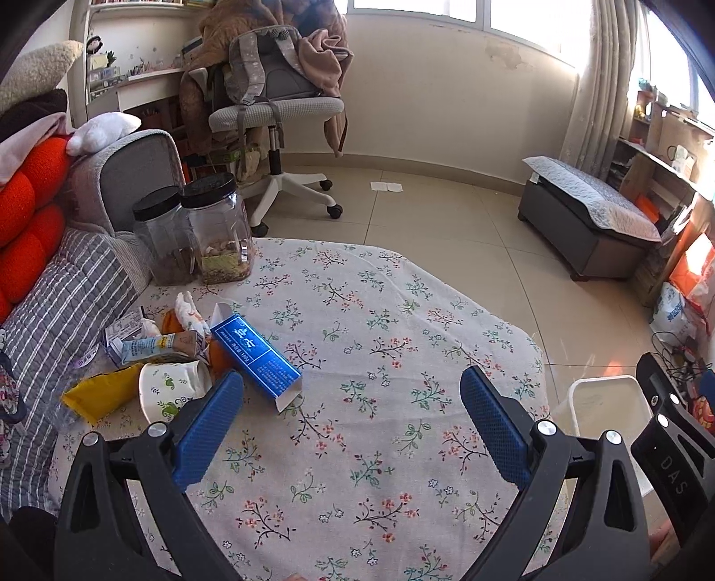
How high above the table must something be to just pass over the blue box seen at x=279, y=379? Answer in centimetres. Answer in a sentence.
The top of the blue box seen at x=279, y=379 is 6.9cm above the table.

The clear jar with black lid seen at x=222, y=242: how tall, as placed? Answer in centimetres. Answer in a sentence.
The clear jar with black lid seen at x=222, y=242 rises 16.2cm from the table.

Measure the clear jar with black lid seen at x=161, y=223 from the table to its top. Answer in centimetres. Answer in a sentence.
In this pose, the height of the clear jar with black lid seen at x=161, y=223 is 15.8cm.

